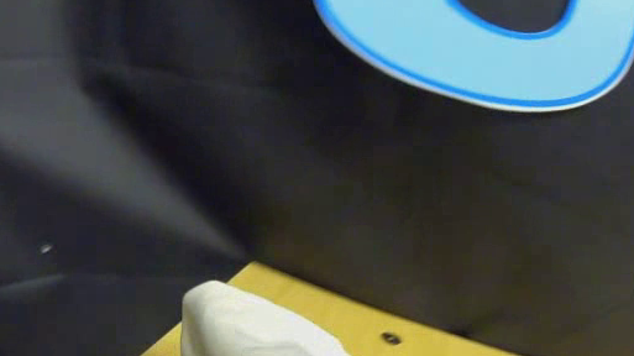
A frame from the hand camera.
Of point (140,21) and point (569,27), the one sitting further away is point (140,21).
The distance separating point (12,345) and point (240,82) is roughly 51.9 cm.
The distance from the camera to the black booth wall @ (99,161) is 44.7 cm.
